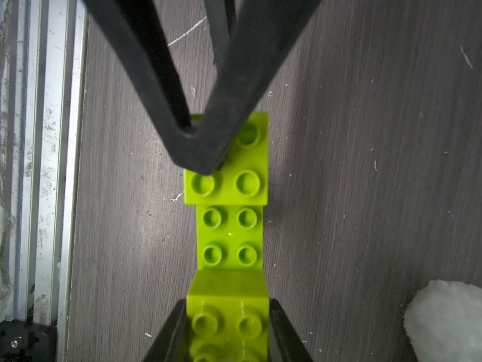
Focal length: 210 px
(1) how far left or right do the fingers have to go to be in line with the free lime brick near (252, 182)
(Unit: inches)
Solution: Maybe 0.3 inches to the right.
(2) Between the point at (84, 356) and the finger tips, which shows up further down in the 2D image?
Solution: The point at (84, 356) is further down in the 2D image.
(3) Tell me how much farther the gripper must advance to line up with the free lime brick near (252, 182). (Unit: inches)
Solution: That'd be 0.3 inches.
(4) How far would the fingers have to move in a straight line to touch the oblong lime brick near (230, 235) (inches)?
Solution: Looks like 1.2 inches.
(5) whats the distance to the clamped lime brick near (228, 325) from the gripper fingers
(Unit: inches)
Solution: Looks like 0.7 inches.
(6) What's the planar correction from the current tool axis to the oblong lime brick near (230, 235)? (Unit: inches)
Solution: It's 0.1 inches to the left and 1.1 inches up.
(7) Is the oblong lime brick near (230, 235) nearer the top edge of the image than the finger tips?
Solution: Yes.
